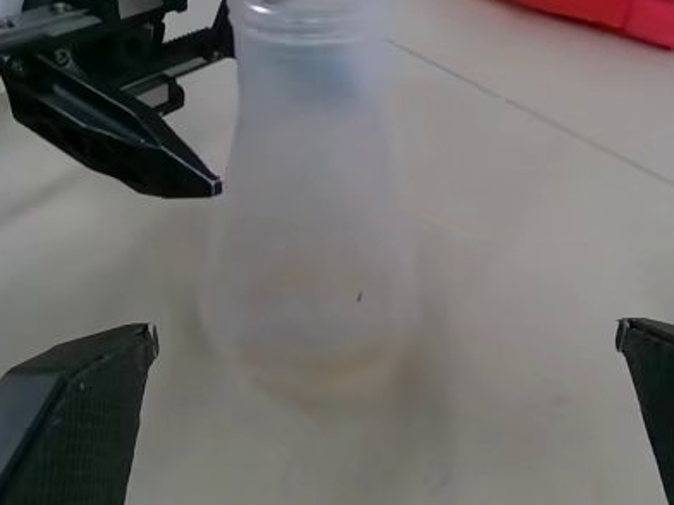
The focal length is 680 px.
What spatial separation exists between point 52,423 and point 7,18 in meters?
0.217

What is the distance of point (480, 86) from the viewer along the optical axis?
46.6 cm

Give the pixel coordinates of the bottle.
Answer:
(308,205)

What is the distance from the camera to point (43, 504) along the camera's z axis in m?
0.065

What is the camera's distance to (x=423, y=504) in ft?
0.716

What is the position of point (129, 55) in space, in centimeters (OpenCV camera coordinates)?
(-8.0, -7.6, 26.7)

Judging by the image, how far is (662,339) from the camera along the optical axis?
9.1cm

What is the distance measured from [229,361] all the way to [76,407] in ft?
0.622

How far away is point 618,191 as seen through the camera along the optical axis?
14.65 inches

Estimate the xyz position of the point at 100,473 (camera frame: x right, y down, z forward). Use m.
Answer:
(-0.028, 0.026, 0.079)

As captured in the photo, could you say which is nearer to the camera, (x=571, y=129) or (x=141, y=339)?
(x=141, y=339)

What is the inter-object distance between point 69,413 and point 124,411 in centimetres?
1.8

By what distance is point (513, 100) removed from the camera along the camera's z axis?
0.452 meters

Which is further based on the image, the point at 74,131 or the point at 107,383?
the point at 74,131

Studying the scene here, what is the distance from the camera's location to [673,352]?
0.086m

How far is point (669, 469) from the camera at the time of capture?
8.6 cm
